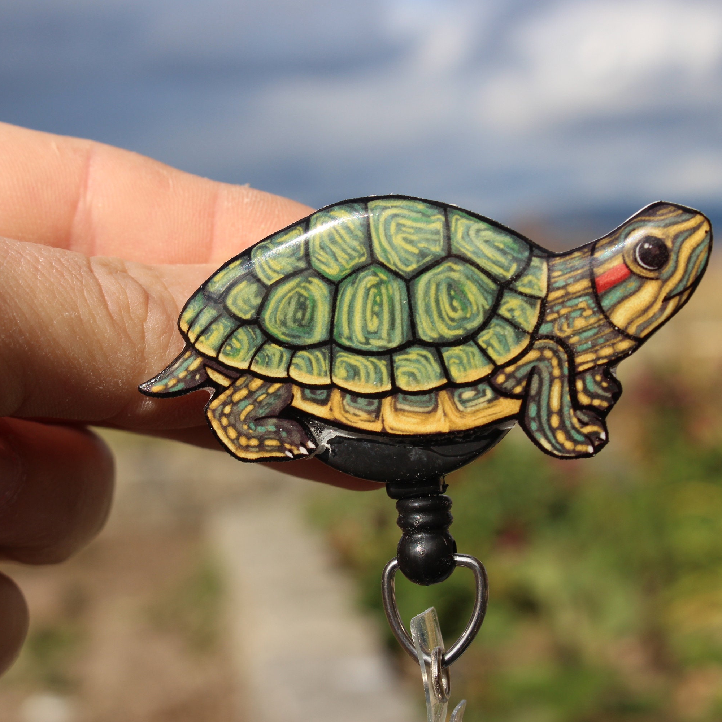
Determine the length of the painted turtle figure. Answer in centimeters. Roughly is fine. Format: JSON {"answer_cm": 6}
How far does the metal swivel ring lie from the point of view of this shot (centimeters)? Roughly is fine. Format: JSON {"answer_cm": 13}
